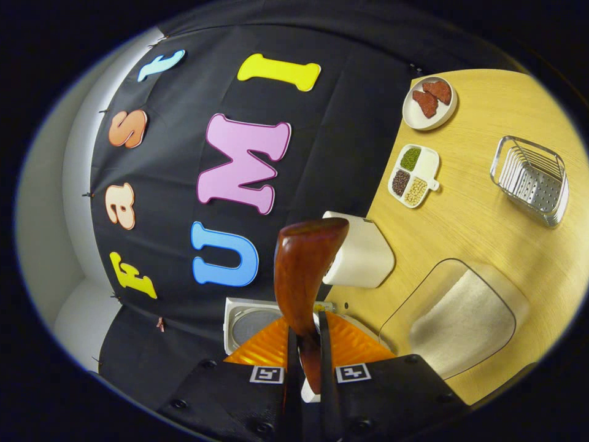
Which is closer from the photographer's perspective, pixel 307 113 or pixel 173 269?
pixel 307 113

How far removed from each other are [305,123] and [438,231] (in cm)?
55.0

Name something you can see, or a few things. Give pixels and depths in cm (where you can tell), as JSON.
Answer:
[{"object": "clear rice container", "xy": [459, 313]}, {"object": "metal rack", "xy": [529, 178]}, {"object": "white chopstick holder", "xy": [361, 252], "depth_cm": 41.5}]

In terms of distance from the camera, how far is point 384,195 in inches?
21.36

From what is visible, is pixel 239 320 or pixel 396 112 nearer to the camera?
pixel 239 320

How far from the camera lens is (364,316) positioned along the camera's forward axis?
51.1 centimetres

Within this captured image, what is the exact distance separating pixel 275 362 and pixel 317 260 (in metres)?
0.062

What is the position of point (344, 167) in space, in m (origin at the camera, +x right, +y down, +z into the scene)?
(0.177, -0.217, 0.666)

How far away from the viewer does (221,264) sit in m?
0.813

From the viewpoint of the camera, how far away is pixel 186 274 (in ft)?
2.631

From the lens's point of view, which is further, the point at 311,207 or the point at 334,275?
the point at 311,207

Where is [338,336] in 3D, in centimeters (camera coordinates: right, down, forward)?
(2.5, 7.7, 9.6)

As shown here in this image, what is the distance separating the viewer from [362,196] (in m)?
0.715

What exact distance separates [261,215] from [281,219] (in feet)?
0.261

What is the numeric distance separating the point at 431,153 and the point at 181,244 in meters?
0.961

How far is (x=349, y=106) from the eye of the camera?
565mm

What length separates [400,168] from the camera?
454 millimetres

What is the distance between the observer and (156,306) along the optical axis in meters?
0.796
